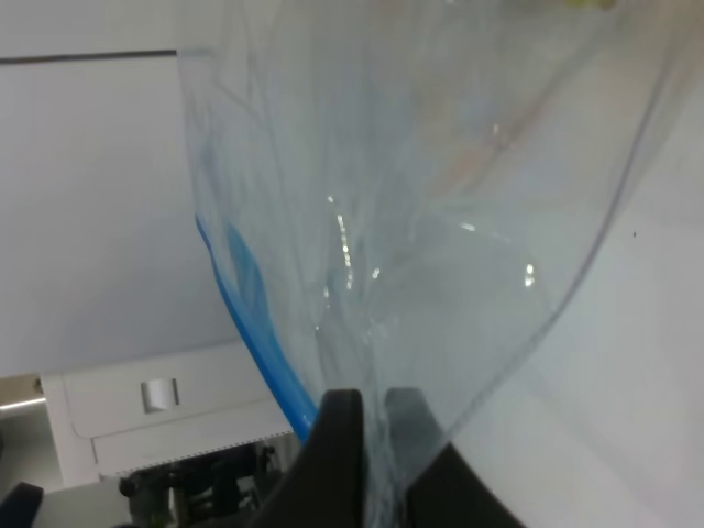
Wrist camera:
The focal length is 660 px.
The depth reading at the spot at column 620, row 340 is 20 cm.
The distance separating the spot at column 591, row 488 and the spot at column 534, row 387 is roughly 17 cm.
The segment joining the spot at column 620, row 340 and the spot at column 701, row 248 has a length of 4 cm.
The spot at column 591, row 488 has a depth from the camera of 8 cm.
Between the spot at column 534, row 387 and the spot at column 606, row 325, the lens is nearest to the spot at column 606, row 325.
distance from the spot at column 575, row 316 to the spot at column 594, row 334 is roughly 1 cm
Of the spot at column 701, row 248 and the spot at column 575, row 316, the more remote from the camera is the spot at column 575, row 316.
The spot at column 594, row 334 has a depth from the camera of 22 cm.
